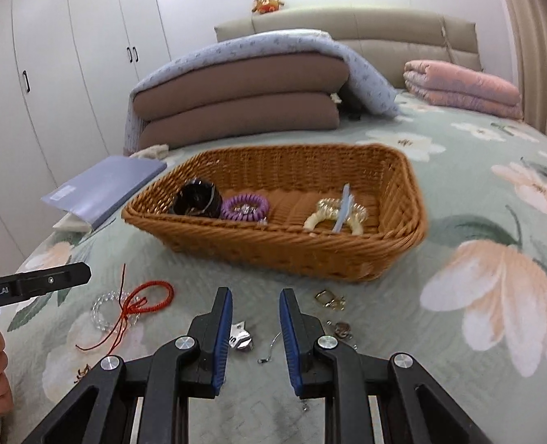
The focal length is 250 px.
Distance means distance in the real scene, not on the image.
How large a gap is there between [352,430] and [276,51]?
2.305 ft

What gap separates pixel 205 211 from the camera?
250mm

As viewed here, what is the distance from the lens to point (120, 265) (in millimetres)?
261

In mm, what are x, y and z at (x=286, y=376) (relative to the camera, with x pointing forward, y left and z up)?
(139, -10, -99)

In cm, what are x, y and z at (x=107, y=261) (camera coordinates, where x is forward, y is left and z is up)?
(27.3, 21.5, -5.0)

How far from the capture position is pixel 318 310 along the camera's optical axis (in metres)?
0.18

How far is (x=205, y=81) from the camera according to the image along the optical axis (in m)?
0.59

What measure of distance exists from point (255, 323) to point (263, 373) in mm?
43

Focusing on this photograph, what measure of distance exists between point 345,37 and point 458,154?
135.1cm

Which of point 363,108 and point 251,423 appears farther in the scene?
point 363,108

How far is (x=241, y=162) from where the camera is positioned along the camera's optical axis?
345 mm

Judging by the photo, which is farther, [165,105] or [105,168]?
[165,105]

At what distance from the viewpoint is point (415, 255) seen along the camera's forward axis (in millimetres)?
207

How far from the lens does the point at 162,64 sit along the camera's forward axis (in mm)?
1596

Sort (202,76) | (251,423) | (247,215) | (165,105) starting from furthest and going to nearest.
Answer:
1. (165,105)
2. (202,76)
3. (247,215)
4. (251,423)

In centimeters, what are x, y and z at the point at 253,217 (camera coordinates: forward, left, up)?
(24.8, 2.0, 0.5)

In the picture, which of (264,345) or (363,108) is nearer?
(264,345)

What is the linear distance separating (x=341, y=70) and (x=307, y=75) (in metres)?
0.09

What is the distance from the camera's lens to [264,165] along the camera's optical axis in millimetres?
333

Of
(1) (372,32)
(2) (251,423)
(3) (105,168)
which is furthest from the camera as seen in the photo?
(1) (372,32)

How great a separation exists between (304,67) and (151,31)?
173.8cm

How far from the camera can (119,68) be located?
1.19 m

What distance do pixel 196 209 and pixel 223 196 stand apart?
0.06 m
